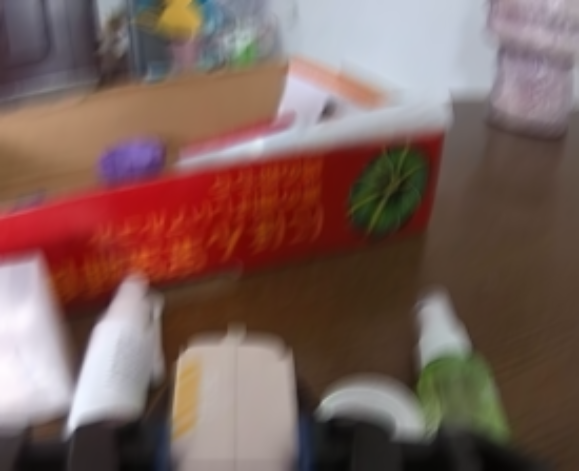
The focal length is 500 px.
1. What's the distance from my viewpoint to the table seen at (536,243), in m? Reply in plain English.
Approximately 0.313 m.
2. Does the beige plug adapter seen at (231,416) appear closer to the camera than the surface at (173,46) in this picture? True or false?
true
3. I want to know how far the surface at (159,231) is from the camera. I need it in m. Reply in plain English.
About 0.237 m from the camera.
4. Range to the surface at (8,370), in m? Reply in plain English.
0.163 m from the camera.
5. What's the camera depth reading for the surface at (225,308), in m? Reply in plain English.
That's 0.251 m.
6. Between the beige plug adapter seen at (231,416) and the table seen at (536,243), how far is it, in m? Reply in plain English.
Straight line: 0.275 m.
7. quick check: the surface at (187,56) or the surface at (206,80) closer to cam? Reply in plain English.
The surface at (206,80) is closest.
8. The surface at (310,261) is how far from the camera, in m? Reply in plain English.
Depth: 0.290 m.
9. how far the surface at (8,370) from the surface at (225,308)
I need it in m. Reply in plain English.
About 0.116 m, straight-line.
